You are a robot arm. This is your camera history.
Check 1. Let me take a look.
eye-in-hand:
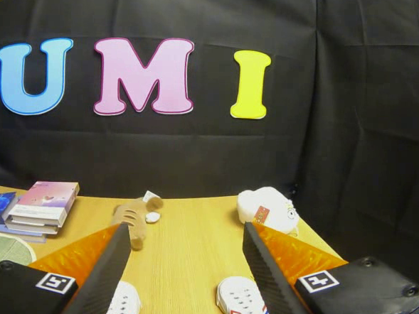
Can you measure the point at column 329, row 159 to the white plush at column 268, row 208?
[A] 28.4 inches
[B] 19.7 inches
[B] 19.7 inches
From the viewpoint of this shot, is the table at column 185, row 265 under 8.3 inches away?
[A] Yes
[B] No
[B] No
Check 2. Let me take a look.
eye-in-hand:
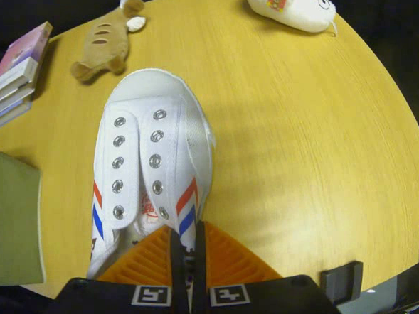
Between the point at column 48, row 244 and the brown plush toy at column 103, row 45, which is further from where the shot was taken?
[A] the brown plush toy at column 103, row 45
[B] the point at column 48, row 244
[A] the brown plush toy at column 103, row 45
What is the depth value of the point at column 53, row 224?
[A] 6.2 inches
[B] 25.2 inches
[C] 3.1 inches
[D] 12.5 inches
[D] 12.5 inches
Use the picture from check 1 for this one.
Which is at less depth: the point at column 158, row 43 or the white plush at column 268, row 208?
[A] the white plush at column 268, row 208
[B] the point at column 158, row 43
[A] the white plush at column 268, row 208
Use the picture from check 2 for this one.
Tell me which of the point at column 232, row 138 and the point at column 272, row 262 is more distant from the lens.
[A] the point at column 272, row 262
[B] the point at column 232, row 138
[B] the point at column 232, row 138
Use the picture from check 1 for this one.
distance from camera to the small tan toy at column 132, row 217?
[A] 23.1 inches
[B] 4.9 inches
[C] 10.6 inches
[A] 23.1 inches
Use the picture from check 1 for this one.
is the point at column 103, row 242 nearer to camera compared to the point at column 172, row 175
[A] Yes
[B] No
[A] Yes
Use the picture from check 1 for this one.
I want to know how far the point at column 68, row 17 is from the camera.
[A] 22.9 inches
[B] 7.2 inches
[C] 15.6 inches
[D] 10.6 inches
[A] 22.9 inches
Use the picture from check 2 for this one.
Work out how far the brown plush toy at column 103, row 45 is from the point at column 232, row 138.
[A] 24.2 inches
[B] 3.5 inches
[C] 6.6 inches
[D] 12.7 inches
[D] 12.7 inches
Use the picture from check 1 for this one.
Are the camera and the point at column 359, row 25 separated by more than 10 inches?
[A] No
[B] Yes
[B] Yes
